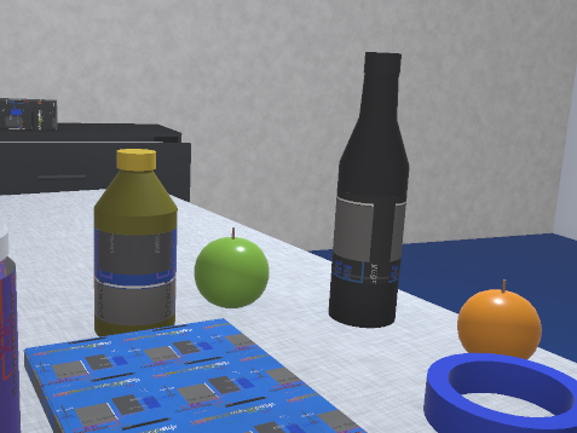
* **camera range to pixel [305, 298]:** 0.647 metres.
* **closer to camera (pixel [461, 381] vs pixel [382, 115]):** Pixel [461, 381].
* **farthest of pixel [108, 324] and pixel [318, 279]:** Pixel [318, 279].
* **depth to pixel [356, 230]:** 0.566 metres.
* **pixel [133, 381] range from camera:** 0.429 metres.
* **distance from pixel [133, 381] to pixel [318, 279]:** 0.308 metres.
